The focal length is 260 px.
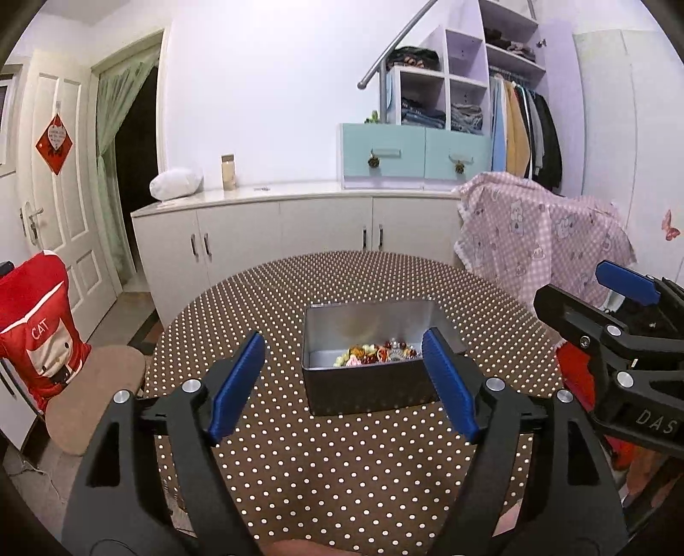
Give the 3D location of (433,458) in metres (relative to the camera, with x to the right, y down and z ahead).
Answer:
(0.075, 0.161, 0.166)

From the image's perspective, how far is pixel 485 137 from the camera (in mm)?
1030

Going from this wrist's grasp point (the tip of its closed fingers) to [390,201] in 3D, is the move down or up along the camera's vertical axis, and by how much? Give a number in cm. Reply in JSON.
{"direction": "up", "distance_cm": 29.2}

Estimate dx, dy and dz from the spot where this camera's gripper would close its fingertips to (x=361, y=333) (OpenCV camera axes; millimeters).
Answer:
(20, 43, 160)

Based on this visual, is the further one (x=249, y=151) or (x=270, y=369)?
(x=249, y=151)

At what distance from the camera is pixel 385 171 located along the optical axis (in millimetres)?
1085

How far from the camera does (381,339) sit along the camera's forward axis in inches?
11.72

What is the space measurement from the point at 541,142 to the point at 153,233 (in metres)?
1.95

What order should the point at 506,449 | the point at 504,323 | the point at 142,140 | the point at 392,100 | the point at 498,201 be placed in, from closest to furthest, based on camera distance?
the point at 506,449
the point at 504,323
the point at 498,201
the point at 392,100
the point at 142,140

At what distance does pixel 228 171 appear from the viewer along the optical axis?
123.1 cm

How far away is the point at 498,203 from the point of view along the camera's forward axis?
88.6cm

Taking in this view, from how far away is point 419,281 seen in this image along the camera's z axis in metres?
0.46

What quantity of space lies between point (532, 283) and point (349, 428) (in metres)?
0.77

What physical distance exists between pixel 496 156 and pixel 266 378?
1.29 m

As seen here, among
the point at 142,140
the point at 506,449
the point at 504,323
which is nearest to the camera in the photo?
the point at 506,449

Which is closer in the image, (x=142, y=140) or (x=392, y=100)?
(x=392, y=100)

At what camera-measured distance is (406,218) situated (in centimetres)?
107.2

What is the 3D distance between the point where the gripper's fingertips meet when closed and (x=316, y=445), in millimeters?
132

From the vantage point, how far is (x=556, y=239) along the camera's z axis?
2.148 feet

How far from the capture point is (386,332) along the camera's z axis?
11.57 inches

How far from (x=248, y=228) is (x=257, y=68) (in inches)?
37.76

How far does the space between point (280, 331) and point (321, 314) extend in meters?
0.09

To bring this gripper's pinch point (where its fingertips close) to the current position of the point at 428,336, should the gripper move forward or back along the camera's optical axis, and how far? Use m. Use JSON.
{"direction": "back", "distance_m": 0.023}

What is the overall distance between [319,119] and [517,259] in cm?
117.5

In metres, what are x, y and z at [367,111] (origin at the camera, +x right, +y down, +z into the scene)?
(0.127, -0.838, 1.274)

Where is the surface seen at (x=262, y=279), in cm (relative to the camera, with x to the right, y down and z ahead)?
(-14.8, 2.7, 46.8)
